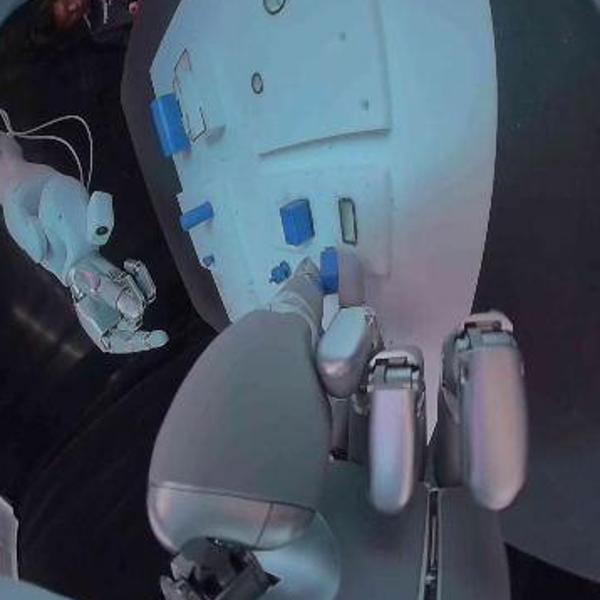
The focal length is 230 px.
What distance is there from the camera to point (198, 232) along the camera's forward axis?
0.993ft

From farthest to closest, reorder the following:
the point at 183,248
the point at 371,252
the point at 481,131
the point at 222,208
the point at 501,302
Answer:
the point at 183,248 → the point at 222,208 → the point at 371,252 → the point at 501,302 → the point at 481,131

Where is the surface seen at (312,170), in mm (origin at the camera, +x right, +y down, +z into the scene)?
(8, -68, 141)

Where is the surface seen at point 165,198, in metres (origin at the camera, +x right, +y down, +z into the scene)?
(-0.280, -0.174, 0.414)

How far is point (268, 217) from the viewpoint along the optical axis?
19.4 centimetres

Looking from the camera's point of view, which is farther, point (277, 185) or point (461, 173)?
point (277, 185)

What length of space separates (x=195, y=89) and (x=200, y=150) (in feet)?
0.239

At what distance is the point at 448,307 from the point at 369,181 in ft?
0.248

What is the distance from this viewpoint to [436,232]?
107mm

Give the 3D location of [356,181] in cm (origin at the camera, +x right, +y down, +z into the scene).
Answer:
(3.2, -5.5, 12.2)

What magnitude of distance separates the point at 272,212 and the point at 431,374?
164mm

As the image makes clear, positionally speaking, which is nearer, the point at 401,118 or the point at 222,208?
the point at 401,118

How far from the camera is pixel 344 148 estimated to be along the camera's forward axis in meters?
0.124

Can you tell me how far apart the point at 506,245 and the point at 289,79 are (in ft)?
0.466

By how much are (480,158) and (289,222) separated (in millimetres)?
115

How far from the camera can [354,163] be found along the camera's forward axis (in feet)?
0.406

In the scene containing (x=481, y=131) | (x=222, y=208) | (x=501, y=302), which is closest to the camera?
(x=481, y=131)

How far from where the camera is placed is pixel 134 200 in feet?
2.562

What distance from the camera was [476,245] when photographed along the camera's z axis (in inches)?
3.69

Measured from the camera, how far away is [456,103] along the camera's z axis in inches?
2.88

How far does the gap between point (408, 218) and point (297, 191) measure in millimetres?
77

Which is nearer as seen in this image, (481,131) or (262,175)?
(481,131)

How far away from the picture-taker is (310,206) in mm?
153
